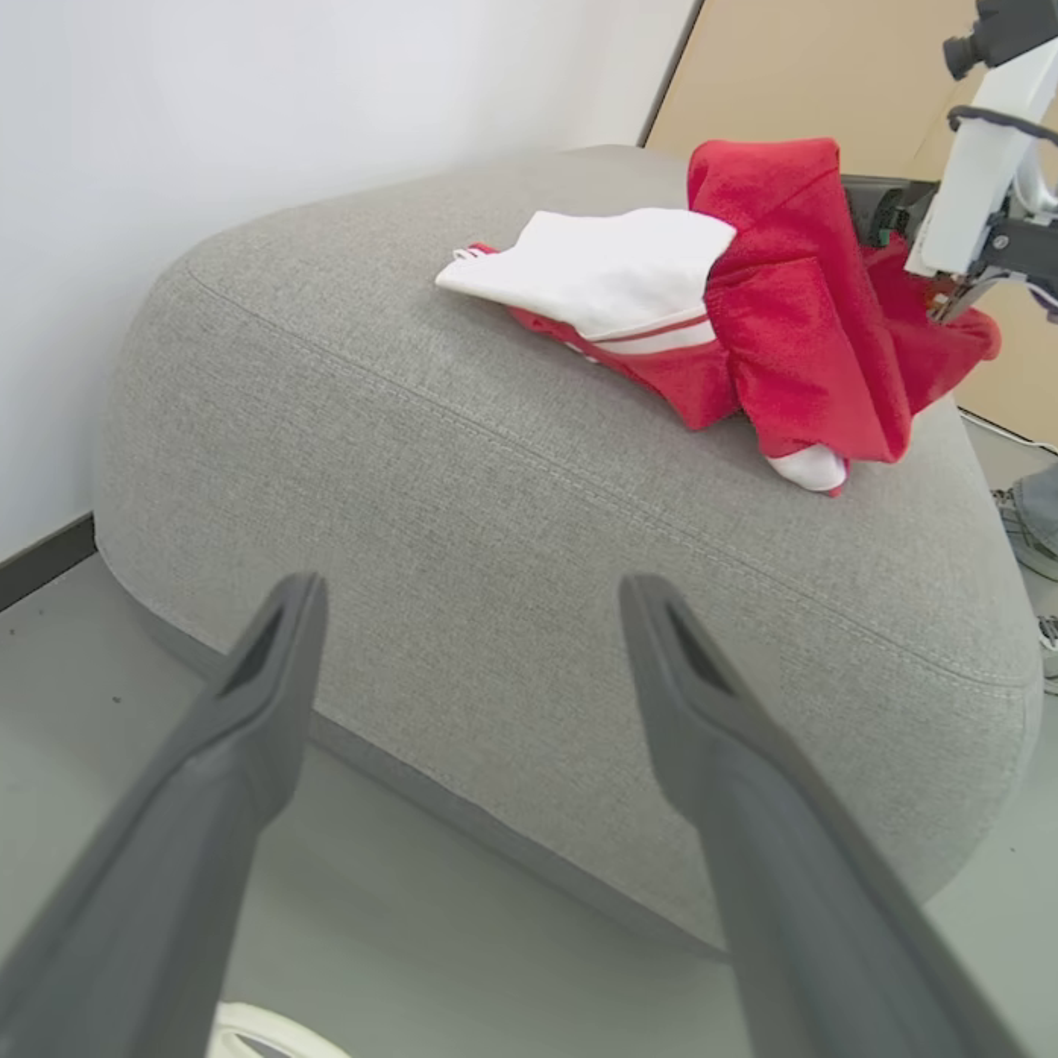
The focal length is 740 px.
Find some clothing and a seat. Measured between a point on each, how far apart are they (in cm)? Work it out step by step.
Clothing: pixel (809, 316), depth ≈ 33.0 cm
Seat: pixel (503, 541), depth ≈ 35.8 cm
Gap across the image ≈ 17.0 cm
Depth gap = 35.8 - 33.0 = 2.8 cm
Straight-line distance = sqrt(gap across the image^2 + depth gap^2) = sqrt(17.0^2 + 2.8^2) = 17.2 cm
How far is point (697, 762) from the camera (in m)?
0.08
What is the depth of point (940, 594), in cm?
34.9
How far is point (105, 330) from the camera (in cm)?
54.0
